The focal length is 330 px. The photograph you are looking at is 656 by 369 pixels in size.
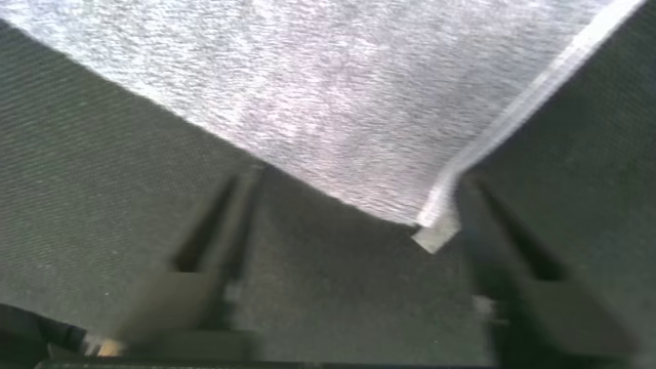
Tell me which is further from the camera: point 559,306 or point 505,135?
point 505,135

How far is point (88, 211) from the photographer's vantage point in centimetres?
14.6

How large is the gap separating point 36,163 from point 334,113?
4.88 inches

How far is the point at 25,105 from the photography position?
12.0 centimetres

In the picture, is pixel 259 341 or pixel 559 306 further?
pixel 259 341

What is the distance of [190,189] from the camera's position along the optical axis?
136mm

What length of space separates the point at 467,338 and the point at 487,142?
0.386 ft

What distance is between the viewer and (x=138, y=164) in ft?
0.429

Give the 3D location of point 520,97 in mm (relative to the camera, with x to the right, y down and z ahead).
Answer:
(62, -29, 105)

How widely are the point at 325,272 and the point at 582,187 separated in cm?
11.0

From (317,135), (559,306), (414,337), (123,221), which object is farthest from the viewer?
(414,337)

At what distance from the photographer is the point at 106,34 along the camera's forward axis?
4.02 inches

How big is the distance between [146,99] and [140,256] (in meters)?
0.082

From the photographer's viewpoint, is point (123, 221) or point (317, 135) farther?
point (123, 221)

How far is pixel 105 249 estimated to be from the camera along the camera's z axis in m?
0.159

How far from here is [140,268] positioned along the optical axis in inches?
6.47

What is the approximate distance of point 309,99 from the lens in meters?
0.110

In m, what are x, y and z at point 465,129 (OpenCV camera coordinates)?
(0.048, -0.020, 0.113)

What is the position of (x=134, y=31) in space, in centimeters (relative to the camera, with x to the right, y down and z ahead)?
(-5.9, -4.8, 10.1)

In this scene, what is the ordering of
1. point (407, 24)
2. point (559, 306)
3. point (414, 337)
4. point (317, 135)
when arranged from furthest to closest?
point (414, 337)
point (317, 135)
point (407, 24)
point (559, 306)

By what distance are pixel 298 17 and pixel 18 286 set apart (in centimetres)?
20.4

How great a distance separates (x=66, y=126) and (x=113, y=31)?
0.154ft

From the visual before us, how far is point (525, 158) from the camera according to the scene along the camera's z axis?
0.118 metres
